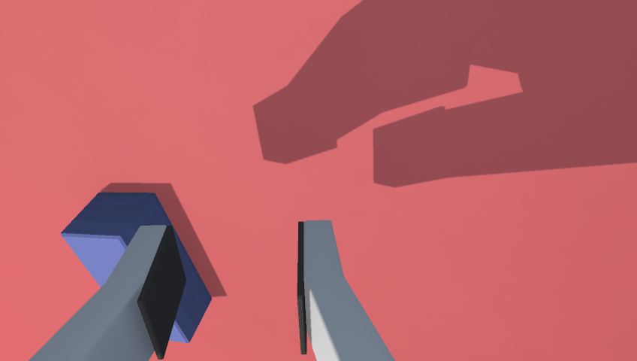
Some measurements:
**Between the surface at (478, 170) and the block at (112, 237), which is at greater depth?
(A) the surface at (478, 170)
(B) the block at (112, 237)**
(B)

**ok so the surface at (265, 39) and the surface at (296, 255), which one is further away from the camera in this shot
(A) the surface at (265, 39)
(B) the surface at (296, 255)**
(B)

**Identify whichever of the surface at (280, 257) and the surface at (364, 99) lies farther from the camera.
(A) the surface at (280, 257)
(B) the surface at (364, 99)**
(A)

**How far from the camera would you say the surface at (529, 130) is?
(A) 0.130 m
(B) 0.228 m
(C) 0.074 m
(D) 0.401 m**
(A)

